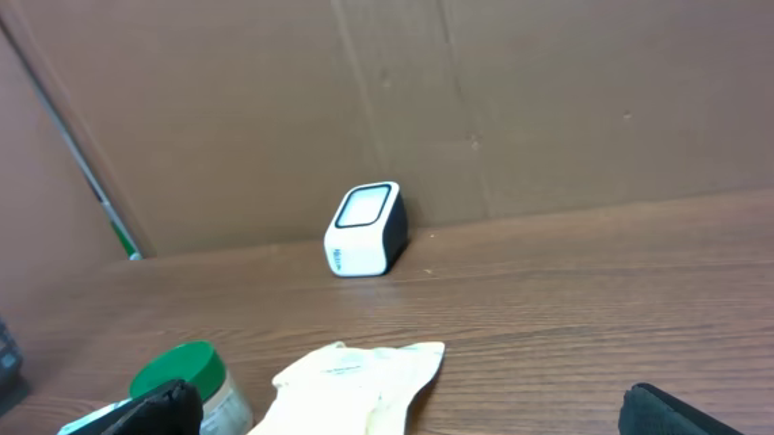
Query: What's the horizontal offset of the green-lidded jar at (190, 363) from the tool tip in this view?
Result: Around 6.9 in left.
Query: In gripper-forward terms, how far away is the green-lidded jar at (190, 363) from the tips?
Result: Around 7.8 in forward.
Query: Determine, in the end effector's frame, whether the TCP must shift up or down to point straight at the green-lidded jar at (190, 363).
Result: Move the gripper down.
